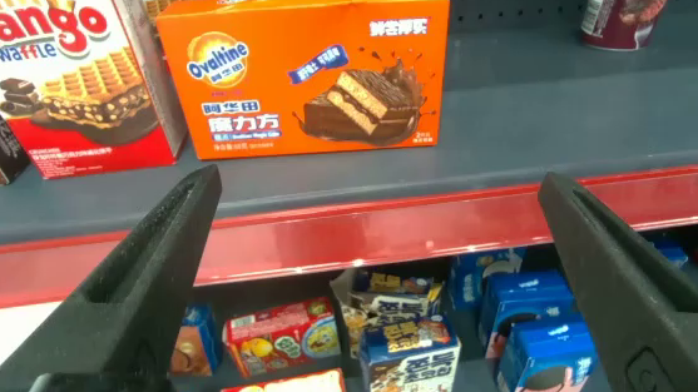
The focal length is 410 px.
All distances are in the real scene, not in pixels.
distance from the spot at (217,267) to the spot at (92,227) is roughly 74 mm
distance from the spot at (223,378) to the spot at (528,358) is roughly 386 mm
distance from the spot at (14,139) to the spot at (273,87) is roughly 180 mm
Looking through the camera, the spot at (92,227) is about 232 mm away.
The range from the camera to the spot at (273,87) is 250 mm.
For the spot at (14,139) versus the spot at (528,358), closer to the camera is the spot at (14,139).
